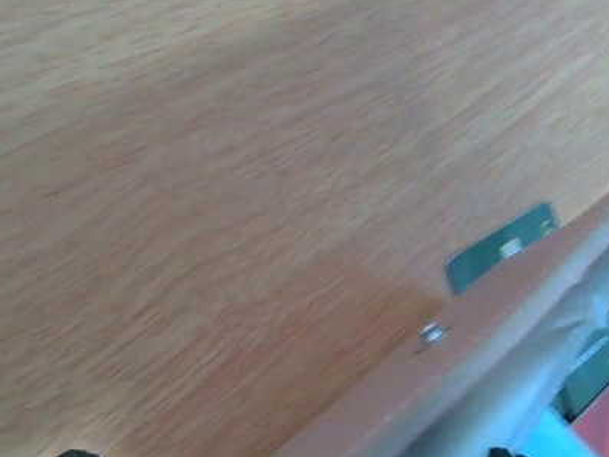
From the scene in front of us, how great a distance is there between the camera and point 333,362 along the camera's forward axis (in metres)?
0.152

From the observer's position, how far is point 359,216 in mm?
163

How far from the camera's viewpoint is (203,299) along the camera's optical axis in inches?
5.34

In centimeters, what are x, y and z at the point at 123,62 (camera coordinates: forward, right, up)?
(13.4, -4.0, 3.6)

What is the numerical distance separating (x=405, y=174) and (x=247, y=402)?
0.079m

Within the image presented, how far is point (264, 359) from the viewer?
0.142 meters

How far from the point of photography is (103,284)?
0.408ft

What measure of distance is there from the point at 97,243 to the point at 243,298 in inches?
1.41

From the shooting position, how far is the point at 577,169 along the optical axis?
0.718ft

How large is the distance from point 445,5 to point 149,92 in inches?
4.10

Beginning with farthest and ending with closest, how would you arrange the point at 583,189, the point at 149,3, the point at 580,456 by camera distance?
the point at 583,189 > the point at 580,456 > the point at 149,3

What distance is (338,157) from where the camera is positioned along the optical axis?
162 mm

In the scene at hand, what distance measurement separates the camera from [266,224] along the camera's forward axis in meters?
0.147

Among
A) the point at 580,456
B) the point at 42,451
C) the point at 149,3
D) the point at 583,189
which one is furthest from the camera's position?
the point at 583,189

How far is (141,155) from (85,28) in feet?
0.096

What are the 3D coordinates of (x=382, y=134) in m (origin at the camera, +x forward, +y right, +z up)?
(0.171, 0.022, 0.026)

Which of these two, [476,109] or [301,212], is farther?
[476,109]

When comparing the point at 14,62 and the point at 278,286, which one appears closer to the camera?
the point at 14,62

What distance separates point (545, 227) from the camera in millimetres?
204

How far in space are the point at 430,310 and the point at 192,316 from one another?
2.85 inches

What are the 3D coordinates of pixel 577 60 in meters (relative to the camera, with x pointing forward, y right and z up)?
(0.227, 0.100, 0.061)

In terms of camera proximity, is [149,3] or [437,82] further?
[437,82]

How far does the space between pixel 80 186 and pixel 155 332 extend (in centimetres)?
3.5
